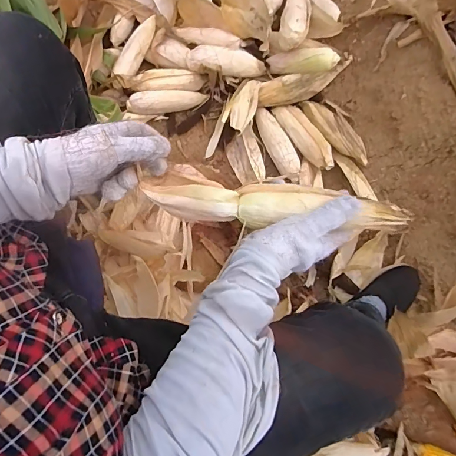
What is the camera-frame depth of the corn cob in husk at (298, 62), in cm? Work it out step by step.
Opposite edges: (266, 62), (340, 57)
Real span across the line of sight ≈ 18.4 cm
Span in pixels = √((340 - 266)² + (62 - 57)²) = 74 px
Focal length ≈ 360 px
Depth = focal length · real span / span in pixels = 360 · 18.4 / 74 = 89.5 cm
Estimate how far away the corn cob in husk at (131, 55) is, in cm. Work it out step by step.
Opposite edges: (155, 15), (120, 83)
Real span across the line of sight ≈ 20.2 cm
Span in pixels = √((155 - 120)² + (83 - 15)²) = 76 px
Depth = focal length · real span / span in pixels = 360 · 20.2 / 76 = 95.7 cm
